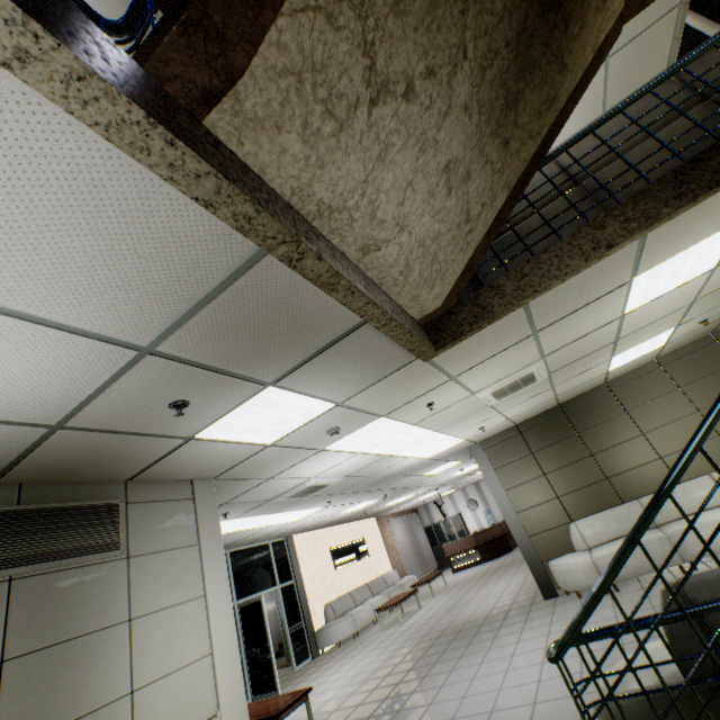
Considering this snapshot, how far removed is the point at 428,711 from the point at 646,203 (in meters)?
6.11

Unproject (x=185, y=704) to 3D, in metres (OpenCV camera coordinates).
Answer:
(-1.48, 2.91, 3.04)

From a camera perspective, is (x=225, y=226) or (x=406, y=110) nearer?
(x=225, y=226)

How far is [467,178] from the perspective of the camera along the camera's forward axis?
8.51ft

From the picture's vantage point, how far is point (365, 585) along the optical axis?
1330 centimetres

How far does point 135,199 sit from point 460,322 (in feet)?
8.29

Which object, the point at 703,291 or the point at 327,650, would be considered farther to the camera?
the point at 327,650

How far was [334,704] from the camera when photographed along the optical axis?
20.0 ft

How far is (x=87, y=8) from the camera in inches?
66.2

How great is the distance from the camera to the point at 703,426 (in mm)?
2166

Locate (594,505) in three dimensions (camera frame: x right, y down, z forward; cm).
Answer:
(471, 292, 723)

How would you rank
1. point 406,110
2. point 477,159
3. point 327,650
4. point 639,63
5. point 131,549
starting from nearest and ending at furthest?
point 406,110
point 477,159
point 131,549
point 639,63
point 327,650

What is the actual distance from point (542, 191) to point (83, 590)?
5.32 m

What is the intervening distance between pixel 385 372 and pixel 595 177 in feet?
8.52

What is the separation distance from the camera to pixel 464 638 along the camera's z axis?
6.86 metres

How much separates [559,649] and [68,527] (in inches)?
148

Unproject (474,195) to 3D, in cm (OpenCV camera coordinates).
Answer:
(87, -126, 275)

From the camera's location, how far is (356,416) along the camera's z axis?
4.23 meters

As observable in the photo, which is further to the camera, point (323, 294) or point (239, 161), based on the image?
point (323, 294)

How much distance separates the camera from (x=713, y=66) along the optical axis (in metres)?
2.92

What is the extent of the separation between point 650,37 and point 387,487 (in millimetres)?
10138

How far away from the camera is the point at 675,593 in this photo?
2061 millimetres

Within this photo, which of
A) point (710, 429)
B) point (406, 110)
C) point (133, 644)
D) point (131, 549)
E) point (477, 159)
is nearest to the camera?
point (406, 110)
